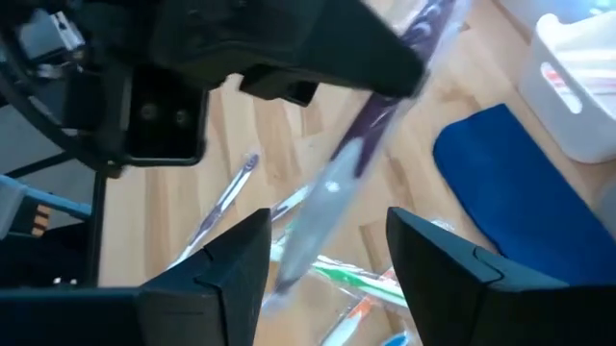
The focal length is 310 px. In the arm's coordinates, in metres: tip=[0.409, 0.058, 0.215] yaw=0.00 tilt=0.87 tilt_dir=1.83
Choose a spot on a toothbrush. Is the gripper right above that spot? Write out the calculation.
Toothbrush: pixel (358, 144)
Going straight down, the gripper lands at: (336, 223)
Gap right in the image: about 0.011 m
Gap up in the image: about 0.021 m
Image right, in the arm's axes = (cos(yaw), sin(yaw)) = (cos(0.00), sin(0.00)) = (1.000, 0.000)
Image up, in the arm's axes = (-sin(yaw), cos(yaw)) = (0.000, 1.000)
Move = gap right * image right + gap up * image up = 0.011 * (1.000, 0.000) + 0.021 * (0.000, 1.000) = (0.011, 0.021) m
Goal = tip + move = (0.409, 0.058) + (0.011, 0.021) = (0.420, 0.079) m
Distance to move = sqrt(0.011^2 + 0.021^2) = 0.024 m
Lined up (within 0.02 m)? 0.024 >= 0.02, so no
